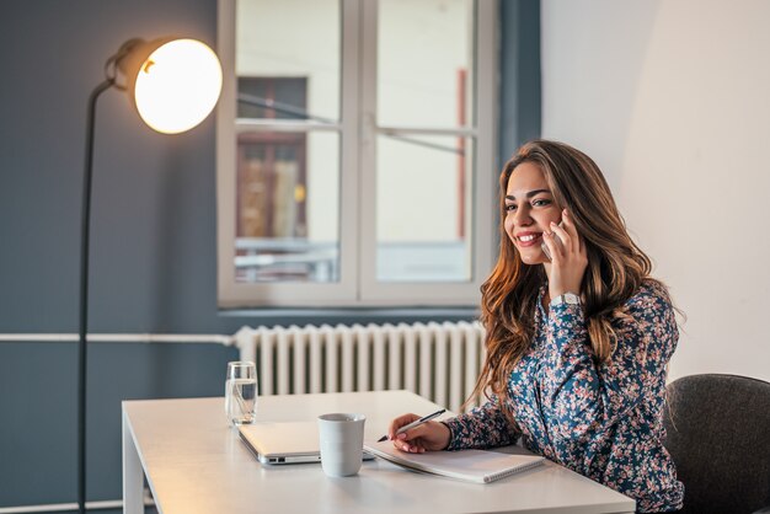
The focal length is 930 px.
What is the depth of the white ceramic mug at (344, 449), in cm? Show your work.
Edges: (340, 413), (340, 477)
Physical size: about 10.2 cm
Apparent size = 477 - 413 = 64 px
Depth = focal length * physical size / apparent size = 930 * 10.2 / 64 = 148.2 cm
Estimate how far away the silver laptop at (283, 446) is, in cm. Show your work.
Edges: (239, 436), (318, 433)
Physical size: about 14.0 cm
Apparent size = sqrt((318 - 239)^2 + (436 - 433)^2) = 79 px
Depth = focal length * physical size / apparent size = 930 * 14.0 / 79 = 164.8 cm
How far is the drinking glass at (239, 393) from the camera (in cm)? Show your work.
Edges: (241, 361), (241, 424)
Physical size: about 12.4 cm
Apparent size = 424 - 361 = 63 px
Depth = focal length * physical size / apparent size = 930 * 12.4 / 63 = 183.0 cm
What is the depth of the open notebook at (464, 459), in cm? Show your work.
Edges: (363, 448), (542, 464)
Physical size: about 29.9 cm
Apparent size = sqrt((542 - 363)^2 + (464 - 448)^2) = 180 px
Depth = focal length * physical size / apparent size = 930 * 29.9 / 180 = 154.5 cm
